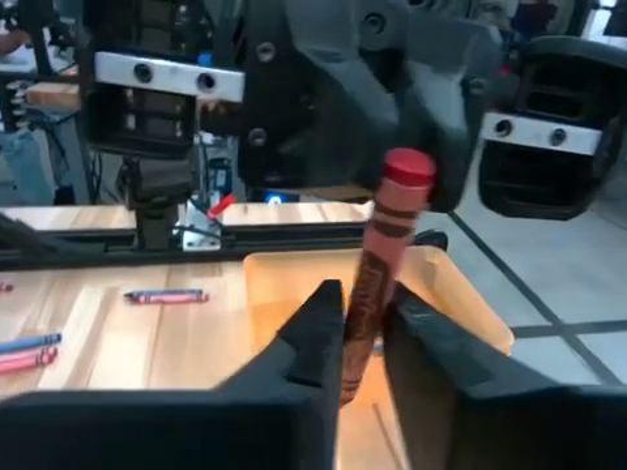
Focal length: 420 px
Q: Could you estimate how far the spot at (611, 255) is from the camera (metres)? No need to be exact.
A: Its depth is about 2.43 metres.
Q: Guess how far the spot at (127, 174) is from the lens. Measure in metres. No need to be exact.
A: Estimated at 0.52 metres.
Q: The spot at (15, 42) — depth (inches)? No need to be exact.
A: Around 57 inches.
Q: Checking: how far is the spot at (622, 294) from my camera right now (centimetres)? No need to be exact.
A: Estimated at 208 centimetres.
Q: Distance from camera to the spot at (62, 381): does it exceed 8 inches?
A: Yes
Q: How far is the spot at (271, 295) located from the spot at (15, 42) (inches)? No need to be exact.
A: Close to 59 inches.
